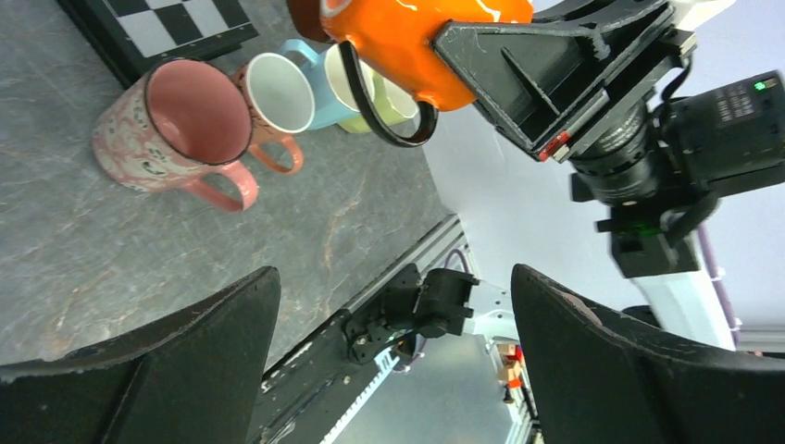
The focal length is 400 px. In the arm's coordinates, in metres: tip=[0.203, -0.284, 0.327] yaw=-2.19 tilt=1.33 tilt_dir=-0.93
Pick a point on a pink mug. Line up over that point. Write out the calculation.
Pink mug: pixel (200, 120)
Where the gripper would land: (101, 315)
Offset right in the image ≈ 0.024 m
Offset up in the image ≈ 0.172 m
Image right, in the arm's axes = (cos(yaw), sin(yaw)) = (cos(-2.19), sin(-2.19)) = (-0.580, -0.814)
Image up, in the arm's axes = (-sin(yaw), cos(yaw)) = (0.814, -0.580)
Move = offset right × image right + offset up × image up = 0.024 × (-0.580, -0.814) + 0.172 × (0.814, -0.580) = (0.126, -0.119) m
New position = tip + move = (0.203, -0.284) + (0.126, -0.119) = (0.329, -0.403) m
Length of the move = √(0.126² + (-0.119)²) = 0.173 m
Already lined up (within 0.02 m)? 0.173 ≥ 0.02, so no
